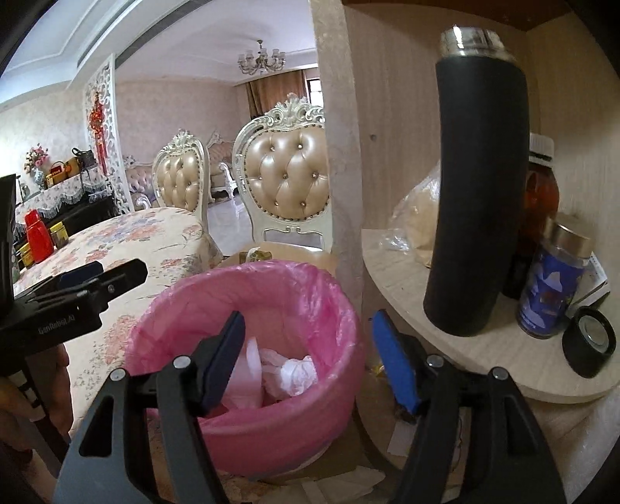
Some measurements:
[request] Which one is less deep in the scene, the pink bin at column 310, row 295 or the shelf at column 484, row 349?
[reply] shelf
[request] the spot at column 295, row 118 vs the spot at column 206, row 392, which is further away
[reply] spot at column 295, row 118
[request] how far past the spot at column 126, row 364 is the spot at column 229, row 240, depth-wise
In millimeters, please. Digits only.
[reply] 2551
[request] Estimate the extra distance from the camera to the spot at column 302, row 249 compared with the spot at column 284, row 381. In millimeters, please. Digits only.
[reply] 626
